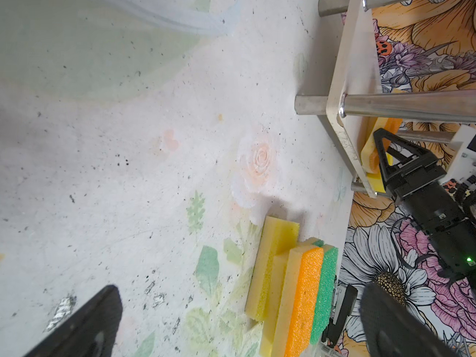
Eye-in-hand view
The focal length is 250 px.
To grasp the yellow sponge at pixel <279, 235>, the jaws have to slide right.
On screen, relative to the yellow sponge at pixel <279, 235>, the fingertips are lower.
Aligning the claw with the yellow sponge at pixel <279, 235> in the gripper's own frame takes 44 mm right and 128 mm down.
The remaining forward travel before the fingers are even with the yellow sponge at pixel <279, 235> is 172 mm.
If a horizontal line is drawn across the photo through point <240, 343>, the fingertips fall above it.
